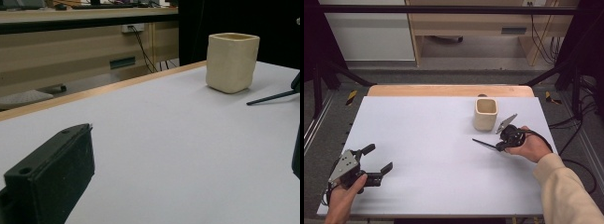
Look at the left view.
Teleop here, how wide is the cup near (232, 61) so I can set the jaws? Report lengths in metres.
0.10 metres
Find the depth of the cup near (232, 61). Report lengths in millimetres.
406 millimetres
